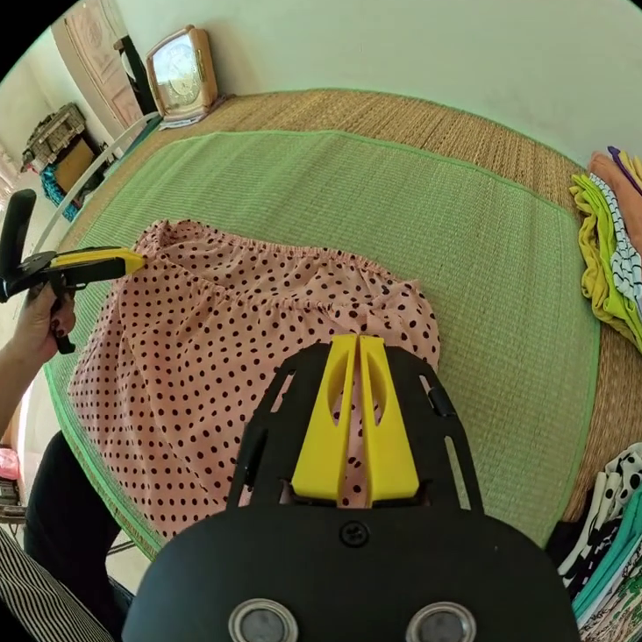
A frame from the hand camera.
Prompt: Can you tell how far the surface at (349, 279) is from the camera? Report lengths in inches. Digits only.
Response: 10.0

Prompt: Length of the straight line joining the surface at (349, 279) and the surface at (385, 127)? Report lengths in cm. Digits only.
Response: 37.0

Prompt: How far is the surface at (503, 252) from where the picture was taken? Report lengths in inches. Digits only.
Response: 9.9

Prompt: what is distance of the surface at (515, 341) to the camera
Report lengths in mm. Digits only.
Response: 208

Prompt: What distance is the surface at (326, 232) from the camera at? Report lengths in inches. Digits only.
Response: 12.2

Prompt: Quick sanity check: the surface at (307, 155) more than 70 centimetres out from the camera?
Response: No

